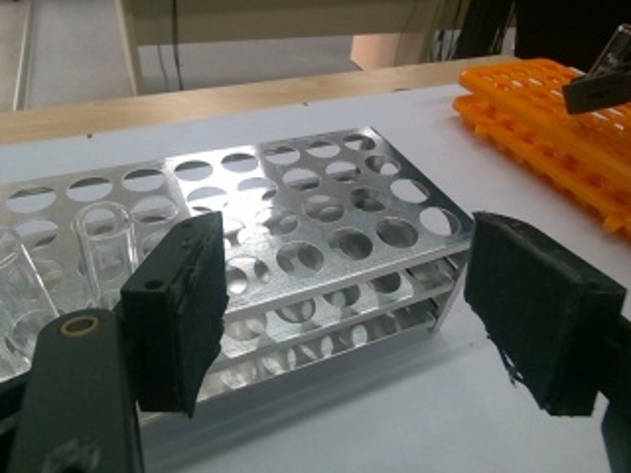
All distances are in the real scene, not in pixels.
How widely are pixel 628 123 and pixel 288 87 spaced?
0.327 meters

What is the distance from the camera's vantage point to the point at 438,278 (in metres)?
0.211

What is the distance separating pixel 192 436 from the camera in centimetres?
18.6

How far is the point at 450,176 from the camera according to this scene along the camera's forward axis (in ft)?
1.174

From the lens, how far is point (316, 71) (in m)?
2.109

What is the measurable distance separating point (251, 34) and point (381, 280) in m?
1.424

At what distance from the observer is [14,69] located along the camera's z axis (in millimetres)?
1880

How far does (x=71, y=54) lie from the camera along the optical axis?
6.760ft

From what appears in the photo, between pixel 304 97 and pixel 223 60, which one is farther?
pixel 223 60

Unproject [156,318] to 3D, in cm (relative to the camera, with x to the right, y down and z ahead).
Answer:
(-2.7, 1.4, 7.1)

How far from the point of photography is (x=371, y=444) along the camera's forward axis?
7.56 inches

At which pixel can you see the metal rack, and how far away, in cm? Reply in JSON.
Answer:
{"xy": [310, 198], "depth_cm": 19.7}

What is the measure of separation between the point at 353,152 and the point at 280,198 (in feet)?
0.188

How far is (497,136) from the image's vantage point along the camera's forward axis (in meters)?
0.383

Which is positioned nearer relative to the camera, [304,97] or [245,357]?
[245,357]

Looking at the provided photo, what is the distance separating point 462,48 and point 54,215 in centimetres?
153.3

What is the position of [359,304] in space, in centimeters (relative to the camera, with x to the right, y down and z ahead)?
(2.0, 3.1, 19.5)
